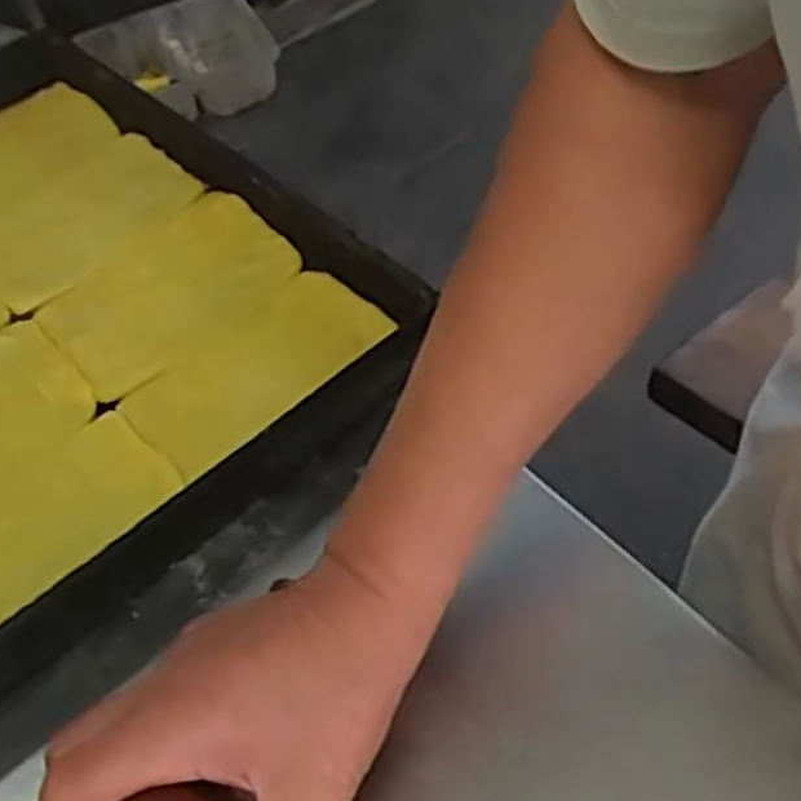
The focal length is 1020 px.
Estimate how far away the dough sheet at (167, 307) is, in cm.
58.5
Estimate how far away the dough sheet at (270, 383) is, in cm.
54.3
